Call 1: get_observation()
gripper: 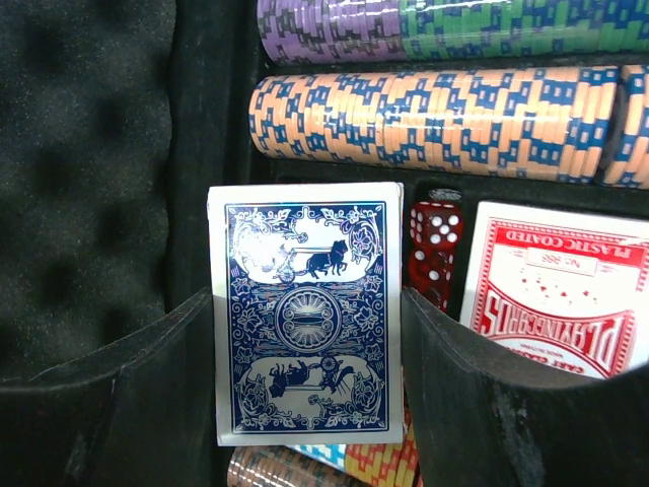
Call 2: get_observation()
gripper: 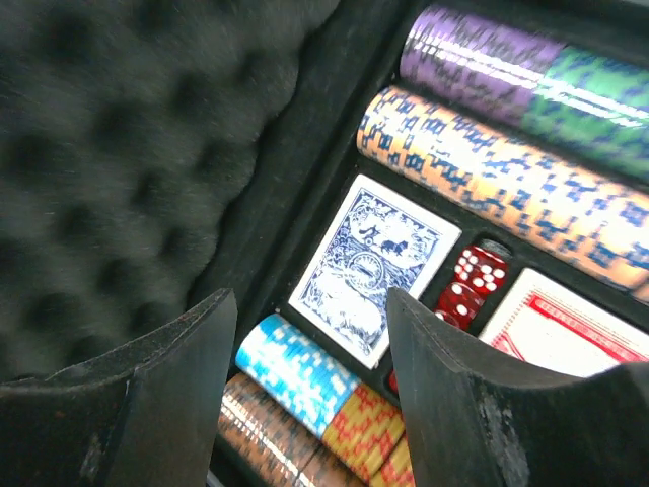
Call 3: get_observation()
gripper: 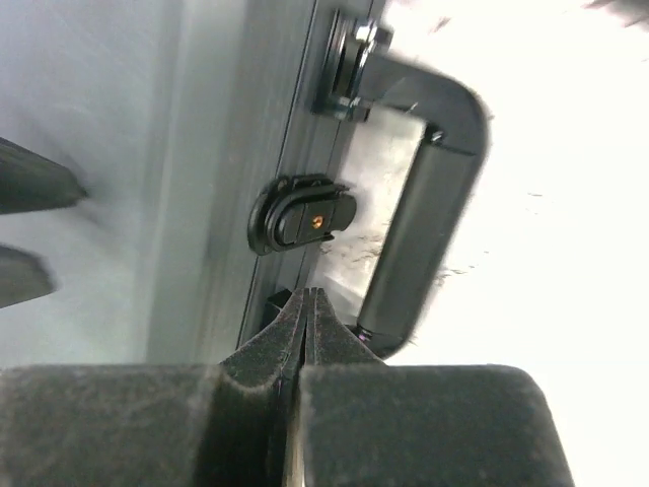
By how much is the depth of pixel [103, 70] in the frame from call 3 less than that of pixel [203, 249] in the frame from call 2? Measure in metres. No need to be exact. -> 0.10 m
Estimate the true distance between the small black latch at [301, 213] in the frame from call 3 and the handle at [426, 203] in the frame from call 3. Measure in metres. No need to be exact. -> about 0.05 m
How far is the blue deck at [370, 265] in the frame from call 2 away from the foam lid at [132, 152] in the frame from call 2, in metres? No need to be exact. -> about 0.13 m
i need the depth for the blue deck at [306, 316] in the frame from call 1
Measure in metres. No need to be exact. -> about 0.13 m
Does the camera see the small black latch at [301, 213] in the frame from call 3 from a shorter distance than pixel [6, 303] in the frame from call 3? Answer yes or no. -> no
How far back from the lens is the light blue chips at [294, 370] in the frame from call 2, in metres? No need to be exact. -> about 0.22 m
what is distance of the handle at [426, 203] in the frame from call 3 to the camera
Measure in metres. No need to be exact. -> about 0.16 m
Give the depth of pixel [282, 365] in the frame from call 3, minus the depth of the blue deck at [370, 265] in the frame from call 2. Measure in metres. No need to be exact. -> -0.14 m
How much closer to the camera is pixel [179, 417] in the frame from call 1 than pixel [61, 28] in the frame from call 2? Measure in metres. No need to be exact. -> 0.05 m
